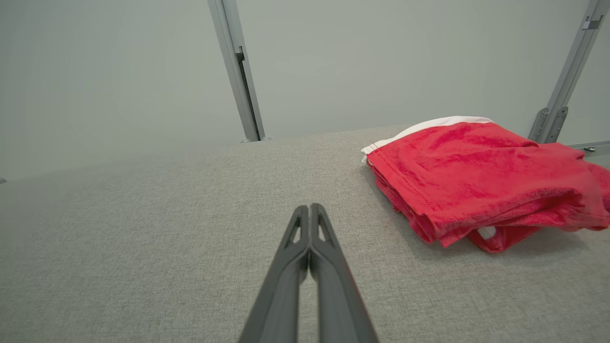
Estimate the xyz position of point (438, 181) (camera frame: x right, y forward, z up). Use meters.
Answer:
(0.112, 0.195, -0.008)

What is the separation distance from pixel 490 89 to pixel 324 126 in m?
0.51

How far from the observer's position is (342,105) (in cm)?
71.4

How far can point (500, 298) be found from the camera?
0.15m

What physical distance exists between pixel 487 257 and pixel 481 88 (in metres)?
0.72

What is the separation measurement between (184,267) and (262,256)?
6.6cm

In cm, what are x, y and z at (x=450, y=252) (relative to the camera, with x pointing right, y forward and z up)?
(11.5, 18.5, -6.3)

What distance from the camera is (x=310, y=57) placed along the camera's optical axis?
2.086 feet

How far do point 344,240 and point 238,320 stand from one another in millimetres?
100

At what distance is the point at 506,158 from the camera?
0.656 feet

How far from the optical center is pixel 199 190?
0.29m

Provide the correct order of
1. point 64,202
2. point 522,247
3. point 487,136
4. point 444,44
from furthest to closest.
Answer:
point 444,44
point 64,202
point 487,136
point 522,247

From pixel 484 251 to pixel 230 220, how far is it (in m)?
0.22

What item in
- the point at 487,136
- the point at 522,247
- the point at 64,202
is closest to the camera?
the point at 522,247

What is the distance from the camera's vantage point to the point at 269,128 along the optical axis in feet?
2.46

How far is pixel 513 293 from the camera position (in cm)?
15.3

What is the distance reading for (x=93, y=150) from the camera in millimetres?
774

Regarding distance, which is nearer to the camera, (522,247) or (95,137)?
(522,247)

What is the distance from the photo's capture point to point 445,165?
20.8 centimetres

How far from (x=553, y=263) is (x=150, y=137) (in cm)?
91.6

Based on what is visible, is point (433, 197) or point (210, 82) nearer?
point (433, 197)

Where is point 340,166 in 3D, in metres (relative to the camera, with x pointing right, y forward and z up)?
(0.049, 0.312, 0.008)

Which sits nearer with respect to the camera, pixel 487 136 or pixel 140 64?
pixel 487 136
